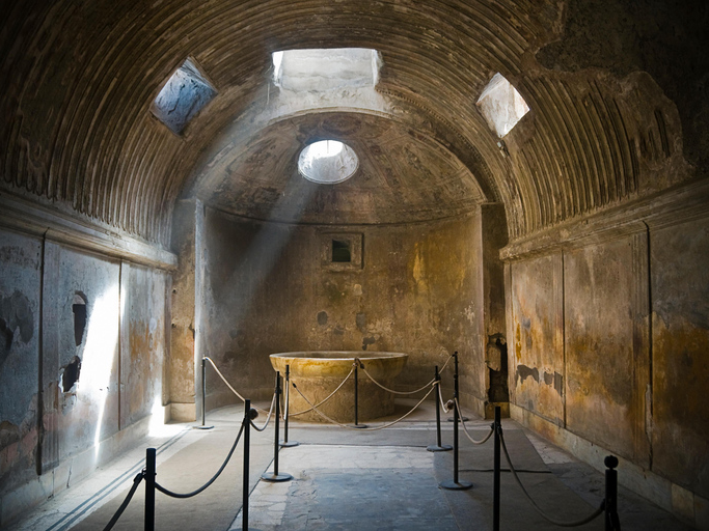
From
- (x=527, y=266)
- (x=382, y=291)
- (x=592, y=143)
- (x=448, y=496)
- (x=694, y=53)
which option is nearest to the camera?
(x=694, y=53)

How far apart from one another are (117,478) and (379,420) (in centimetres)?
523

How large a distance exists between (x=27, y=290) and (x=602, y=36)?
669cm

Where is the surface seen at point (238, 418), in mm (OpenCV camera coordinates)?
(-2276, 2997, 11553)

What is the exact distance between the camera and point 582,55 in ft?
22.3

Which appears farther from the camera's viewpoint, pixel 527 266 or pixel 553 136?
pixel 527 266

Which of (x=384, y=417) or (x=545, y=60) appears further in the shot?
(x=384, y=417)

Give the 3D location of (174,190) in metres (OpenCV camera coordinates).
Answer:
(-3.38, -1.42, 11.10)

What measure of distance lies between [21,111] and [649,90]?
6.41m

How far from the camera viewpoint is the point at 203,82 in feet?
32.3

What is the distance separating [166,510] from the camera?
19.8ft

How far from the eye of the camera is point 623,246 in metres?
7.22

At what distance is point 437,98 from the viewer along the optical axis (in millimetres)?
10703

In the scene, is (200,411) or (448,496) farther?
(200,411)

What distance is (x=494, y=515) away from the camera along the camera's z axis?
5.16 meters

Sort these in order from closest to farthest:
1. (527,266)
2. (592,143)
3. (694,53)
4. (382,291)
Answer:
1. (694,53)
2. (592,143)
3. (527,266)
4. (382,291)

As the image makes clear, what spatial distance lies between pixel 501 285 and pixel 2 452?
892cm

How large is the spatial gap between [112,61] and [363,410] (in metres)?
7.37

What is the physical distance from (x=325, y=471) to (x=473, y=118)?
21.3ft

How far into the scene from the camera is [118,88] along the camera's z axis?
7.72 metres

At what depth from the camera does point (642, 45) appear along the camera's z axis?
19.4ft

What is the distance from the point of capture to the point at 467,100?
1016 centimetres

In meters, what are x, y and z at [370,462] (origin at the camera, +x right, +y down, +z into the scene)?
(0.21, 2.70, 8.13)
